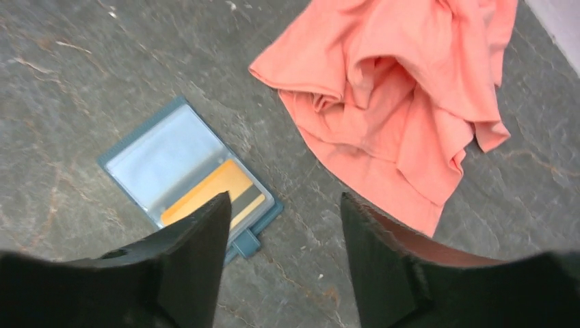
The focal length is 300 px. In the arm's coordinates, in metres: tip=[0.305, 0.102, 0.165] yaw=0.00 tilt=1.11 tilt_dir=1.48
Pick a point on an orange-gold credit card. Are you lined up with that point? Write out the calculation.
Orange-gold credit card: pixel (228, 179)
Where the gripper would land if lowered vertically: (262, 213)
Error right in the picture ~ -0.032 m
Error up in the picture ~ 0.032 m
Picture right, in the arm's axes = (cos(yaw), sin(yaw)) = (cos(0.00), sin(0.00)) = (1.000, 0.000)
Picture up, in the arm's axes = (-sin(yaw), cos(yaw)) = (0.000, 1.000)
Move = error right * picture right + error up * picture up = -0.032 * (1.000, 0.000) + 0.032 * (0.000, 1.000) = (-0.032, 0.032) m
Goal = tip + move = (0.305, 0.102) + (-0.032, 0.032) = (0.273, 0.134) m
Length of the move = sqrt((-0.032)**2 + 0.032**2) = 0.045 m
Lined up (within 0.02 m)? 0.045 >= 0.02, so no
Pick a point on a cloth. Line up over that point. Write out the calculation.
Cloth: pixel (381, 67)
Where the gripper would land if lowered vertically: (262, 213)
Error right in the picture ~ 0.123 m
Error up in the picture ~ 0.152 m
Picture right, in the arm's axes = (cos(yaw), sin(yaw)) = (cos(0.00), sin(0.00)) = (1.000, 0.000)
Picture up, in the arm's axes = (-sin(yaw), cos(yaw)) = (0.000, 1.000)
Move = error right * picture right + error up * picture up = 0.123 * (1.000, 0.000) + 0.152 * (0.000, 1.000) = (0.123, 0.152) m
Goal = tip + move = (0.305, 0.102) + (0.123, 0.152) = (0.428, 0.254) m
Length of the move = sqrt(0.123**2 + 0.152**2) = 0.196 m
Lined up before moving (within 0.02 m)? 0.196 >= 0.02, so no
